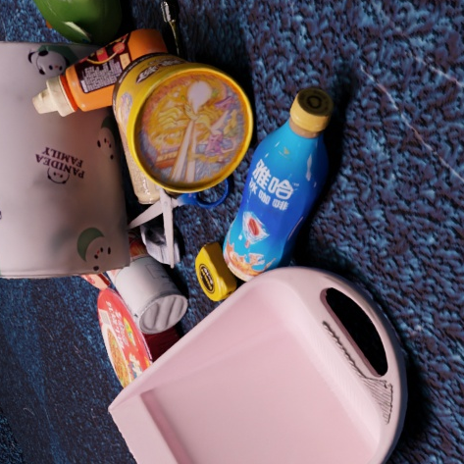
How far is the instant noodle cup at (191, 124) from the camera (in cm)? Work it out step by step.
Edges: (116, 118), (253, 118)
Physical size ≈ 13.1 cm
Size in the image = 253 - 116 = 137 px
Focal length ≈ 900 px
Distance = focal length · physical size / size in the image = 900 · 13.1 / 137 = 86.1 cm
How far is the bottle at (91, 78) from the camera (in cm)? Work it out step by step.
Edges: (38, 112), (164, 41)
Physical size ≈ 15.0 cm
Size in the image = √((164 - 38)² + (112 - 41)²) = 145 px
Distance = focal length · physical size / size in the image = 900 · 15.0 / 145 = 93.1 cm
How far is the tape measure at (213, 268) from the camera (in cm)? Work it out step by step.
Edges: (202, 247), (226, 298)
Physical size ≈ 6.3 cm
Size in the image = √((226 - 202)² + (298 - 247)²) = 56 px
Distance = focal length · physical size / size in the image = 900 · 6.3 / 56 = 101.2 cm
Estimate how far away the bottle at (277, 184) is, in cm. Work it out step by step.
Edges: (316, 88), (250, 280)
Physical size ≈ 17.2 cm
Size in the image = √((316 - 250)² + (280 - 88)²) = 203 px
Distance = focal length · physical size / size in the image = 900 · 17.2 / 203 = 76.3 cm
